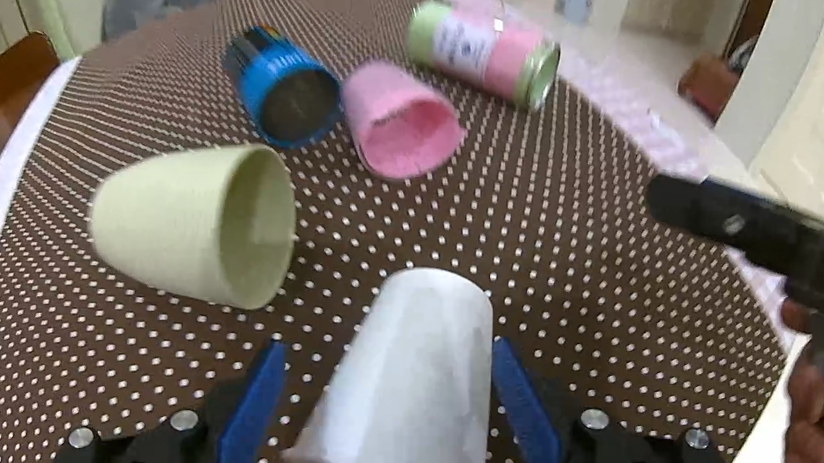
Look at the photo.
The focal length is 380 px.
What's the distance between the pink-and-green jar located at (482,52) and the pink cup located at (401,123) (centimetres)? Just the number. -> 11.1
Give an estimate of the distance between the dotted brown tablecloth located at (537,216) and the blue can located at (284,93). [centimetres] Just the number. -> 18.8
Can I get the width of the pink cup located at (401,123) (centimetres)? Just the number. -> 6.1
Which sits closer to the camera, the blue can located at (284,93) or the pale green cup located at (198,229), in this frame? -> pale green cup
